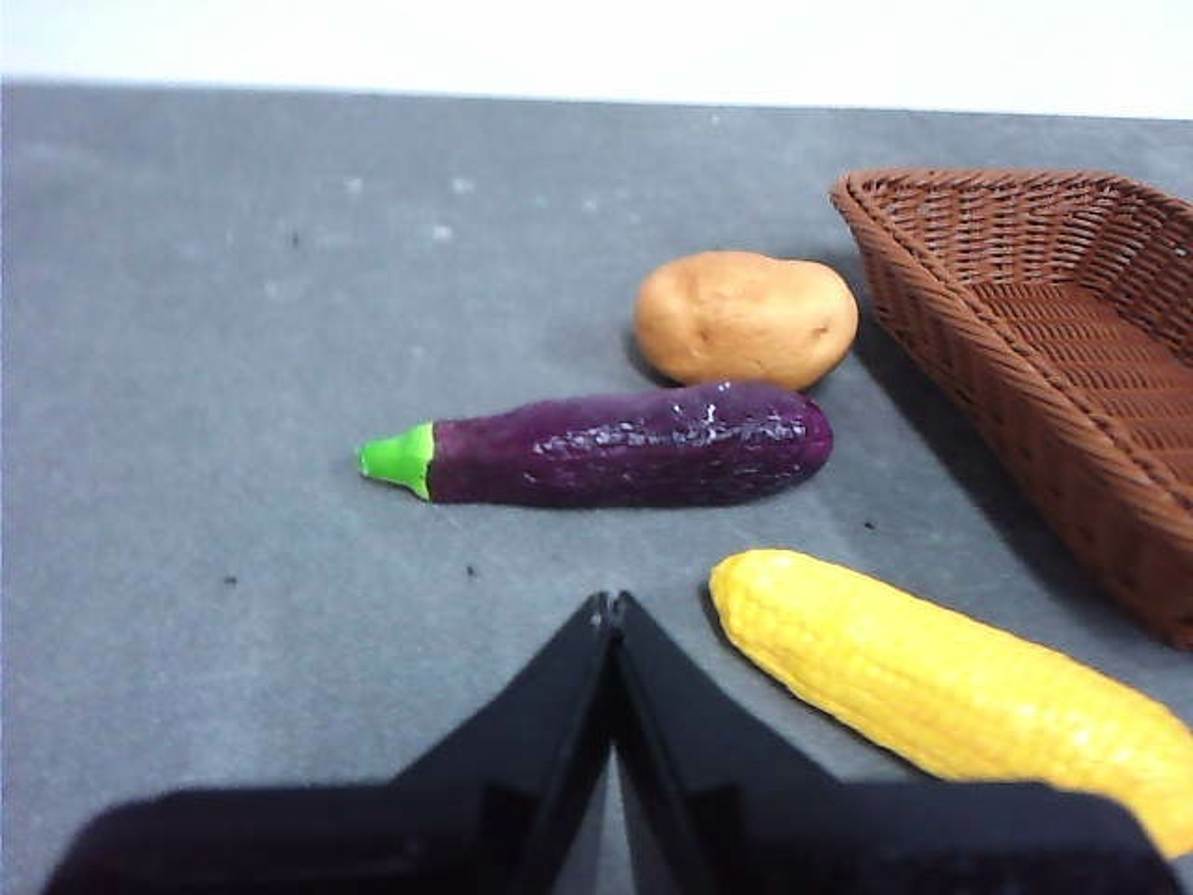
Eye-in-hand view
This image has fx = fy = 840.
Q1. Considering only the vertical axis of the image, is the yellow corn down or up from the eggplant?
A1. down

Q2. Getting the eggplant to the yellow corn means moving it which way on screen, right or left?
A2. right

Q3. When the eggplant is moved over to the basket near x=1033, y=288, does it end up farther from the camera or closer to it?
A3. farther

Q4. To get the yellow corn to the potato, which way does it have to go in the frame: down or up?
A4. up

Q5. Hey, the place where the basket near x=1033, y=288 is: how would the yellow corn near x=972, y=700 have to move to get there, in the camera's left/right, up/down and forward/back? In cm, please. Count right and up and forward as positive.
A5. (14, 15, 26)

